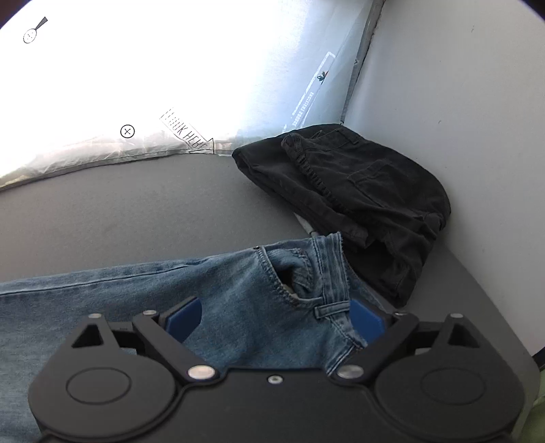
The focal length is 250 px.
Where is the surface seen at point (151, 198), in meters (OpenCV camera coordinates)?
(-0.196, -0.059, 0.355)

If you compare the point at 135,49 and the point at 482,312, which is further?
the point at 482,312

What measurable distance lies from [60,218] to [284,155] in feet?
1.276

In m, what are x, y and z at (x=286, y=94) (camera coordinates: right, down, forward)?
(0.017, -0.304, 0.481)

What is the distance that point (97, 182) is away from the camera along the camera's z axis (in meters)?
0.352

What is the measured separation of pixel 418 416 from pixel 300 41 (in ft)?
1.862

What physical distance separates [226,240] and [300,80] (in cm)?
38.0

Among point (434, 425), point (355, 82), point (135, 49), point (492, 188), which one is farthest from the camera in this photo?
point (355, 82)

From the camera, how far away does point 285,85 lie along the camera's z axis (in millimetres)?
465

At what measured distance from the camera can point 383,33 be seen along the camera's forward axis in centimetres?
42.2

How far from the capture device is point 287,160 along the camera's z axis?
16.71 inches

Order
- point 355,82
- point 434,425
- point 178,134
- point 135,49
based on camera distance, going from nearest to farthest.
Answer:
point 434,425, point 135,49, point 178,134, point 355,82

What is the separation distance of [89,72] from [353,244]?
1.679 ft

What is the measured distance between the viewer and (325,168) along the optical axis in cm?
38.0

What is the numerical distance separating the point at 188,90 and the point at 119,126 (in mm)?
153

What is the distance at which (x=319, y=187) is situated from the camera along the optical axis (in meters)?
0.379

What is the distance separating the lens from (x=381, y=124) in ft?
1.696

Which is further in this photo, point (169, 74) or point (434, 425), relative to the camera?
point (169, 74)

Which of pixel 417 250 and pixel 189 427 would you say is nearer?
pixel 189 427

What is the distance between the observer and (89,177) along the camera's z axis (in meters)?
0.356

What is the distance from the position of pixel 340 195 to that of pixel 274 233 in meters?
0.111

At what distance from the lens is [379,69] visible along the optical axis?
472 mm

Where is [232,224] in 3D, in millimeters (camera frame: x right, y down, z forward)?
(-65, -18, 359)
